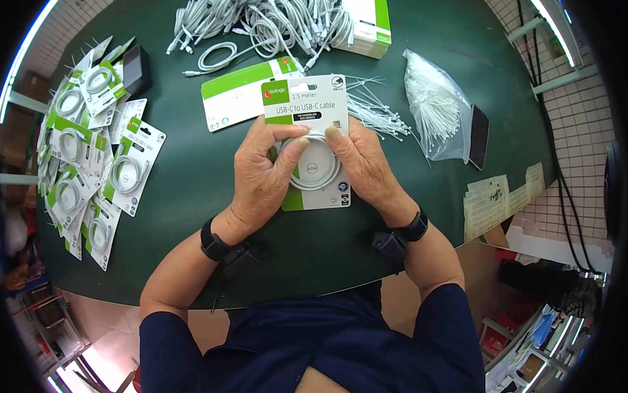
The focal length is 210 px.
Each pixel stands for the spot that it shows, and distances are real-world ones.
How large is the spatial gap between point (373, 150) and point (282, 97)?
0.405ft

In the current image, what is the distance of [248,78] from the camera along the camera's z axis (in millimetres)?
319

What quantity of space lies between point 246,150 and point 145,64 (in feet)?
1.344

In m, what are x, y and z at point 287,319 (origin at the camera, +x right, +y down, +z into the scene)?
(-0.038, 0.186, 0.273)

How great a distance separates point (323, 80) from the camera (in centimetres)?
21.6

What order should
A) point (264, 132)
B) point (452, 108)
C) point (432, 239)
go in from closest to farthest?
point (264, 132), point (432, 239), point (452, 108)

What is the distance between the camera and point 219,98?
0.315 metres

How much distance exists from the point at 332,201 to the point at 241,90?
25.0 centimetres

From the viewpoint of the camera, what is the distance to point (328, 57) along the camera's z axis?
1.153 feet

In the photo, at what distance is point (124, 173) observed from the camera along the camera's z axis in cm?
28.0

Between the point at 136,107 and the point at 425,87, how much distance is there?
604 mm

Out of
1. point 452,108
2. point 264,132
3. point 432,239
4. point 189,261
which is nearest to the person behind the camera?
point 264,132

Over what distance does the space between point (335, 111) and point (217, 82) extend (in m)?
0.247

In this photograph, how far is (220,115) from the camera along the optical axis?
0.313 m

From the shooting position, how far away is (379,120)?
1.135ft

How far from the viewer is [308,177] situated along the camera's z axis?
10.77 inches

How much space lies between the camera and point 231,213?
24.9 centimetres

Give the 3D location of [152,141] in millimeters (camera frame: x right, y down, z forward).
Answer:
(-307, -103, 295)

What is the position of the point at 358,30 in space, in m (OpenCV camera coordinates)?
(0.090, -0.318, 0.298)

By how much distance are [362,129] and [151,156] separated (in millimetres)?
369

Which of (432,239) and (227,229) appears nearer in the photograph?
(227,229)

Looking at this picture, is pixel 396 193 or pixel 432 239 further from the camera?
pixel 432 239

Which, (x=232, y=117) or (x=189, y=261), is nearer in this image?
(x=189, y=261)
